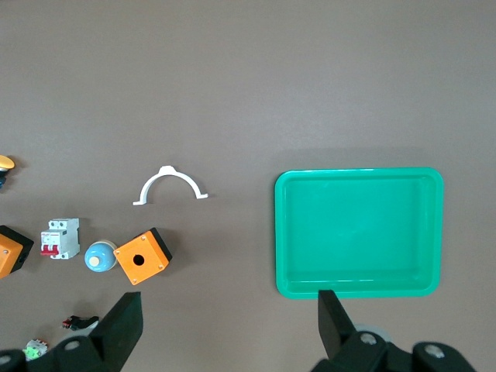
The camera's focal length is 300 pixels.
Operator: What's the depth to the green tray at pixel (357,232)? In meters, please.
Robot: 0.621 meters
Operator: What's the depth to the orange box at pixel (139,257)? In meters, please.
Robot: 0.576 meters
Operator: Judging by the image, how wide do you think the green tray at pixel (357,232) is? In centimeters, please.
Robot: 32.7 centimeters
